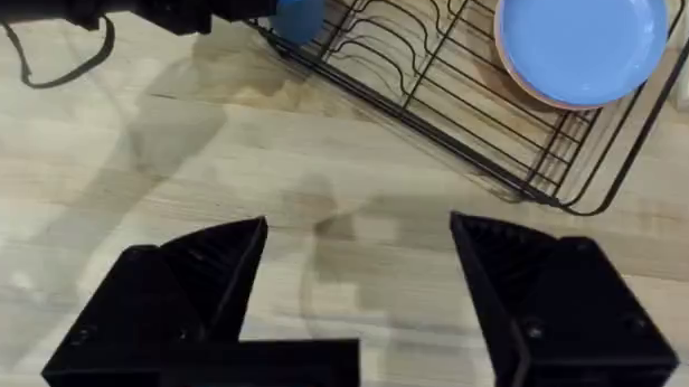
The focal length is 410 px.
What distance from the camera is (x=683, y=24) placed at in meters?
0.480

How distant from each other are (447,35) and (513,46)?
0.080 m

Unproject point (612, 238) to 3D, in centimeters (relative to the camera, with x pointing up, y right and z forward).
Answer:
(-5.2, 30.8, 46.4)

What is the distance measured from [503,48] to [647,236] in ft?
0.901

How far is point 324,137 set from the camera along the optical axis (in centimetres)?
46.9

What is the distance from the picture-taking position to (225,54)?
475 millimetres

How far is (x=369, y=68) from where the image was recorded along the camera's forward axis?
47.5 cm

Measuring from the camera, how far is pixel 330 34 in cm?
47.6

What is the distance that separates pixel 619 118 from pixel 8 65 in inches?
27.90

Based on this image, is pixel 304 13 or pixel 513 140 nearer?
pixel 304 13

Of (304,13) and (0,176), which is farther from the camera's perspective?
(0,176)

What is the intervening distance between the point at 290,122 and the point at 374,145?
0.328 feet

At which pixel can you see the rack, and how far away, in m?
[439, 93], 0.474 m

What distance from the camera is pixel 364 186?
46.5 cm

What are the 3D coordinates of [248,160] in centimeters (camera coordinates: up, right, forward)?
(3.8, -10.8, 46.6)

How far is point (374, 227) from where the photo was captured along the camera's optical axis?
46.2 cm

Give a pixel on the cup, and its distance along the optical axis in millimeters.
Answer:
(298, 12), 374 millimeters

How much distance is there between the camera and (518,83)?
1.405 ft
